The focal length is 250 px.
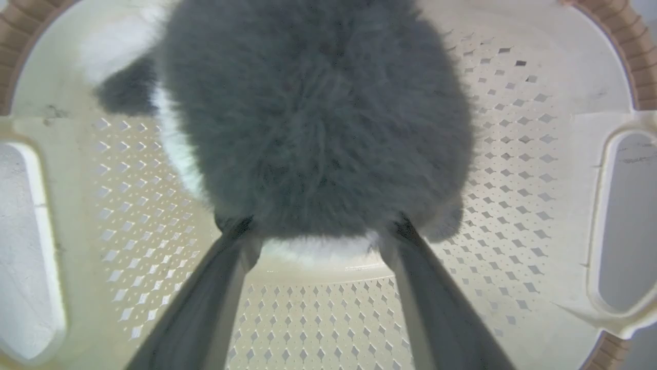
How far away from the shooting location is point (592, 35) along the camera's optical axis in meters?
0.11

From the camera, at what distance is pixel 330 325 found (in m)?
0.20

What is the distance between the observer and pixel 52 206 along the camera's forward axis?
4.26 inches

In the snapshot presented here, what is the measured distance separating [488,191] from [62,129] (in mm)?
291

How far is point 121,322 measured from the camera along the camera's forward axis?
14.0 cm

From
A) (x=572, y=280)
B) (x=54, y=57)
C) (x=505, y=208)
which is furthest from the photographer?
(x=505, y=208)

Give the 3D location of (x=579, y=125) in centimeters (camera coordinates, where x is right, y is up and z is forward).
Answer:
(15.8, 3.3, 14.4)

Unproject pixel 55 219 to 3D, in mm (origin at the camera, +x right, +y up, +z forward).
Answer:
(-120, -18, 110)

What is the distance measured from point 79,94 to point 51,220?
0.190ft

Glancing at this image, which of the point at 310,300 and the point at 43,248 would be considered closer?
the point at 43,248

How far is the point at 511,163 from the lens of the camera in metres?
0.20

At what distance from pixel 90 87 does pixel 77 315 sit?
0.11m

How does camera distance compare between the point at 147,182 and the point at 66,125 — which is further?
the point at 147,182

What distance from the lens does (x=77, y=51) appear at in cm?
9.9

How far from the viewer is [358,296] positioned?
0.24m

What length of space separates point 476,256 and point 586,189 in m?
0.10

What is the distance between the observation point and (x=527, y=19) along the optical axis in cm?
11.5
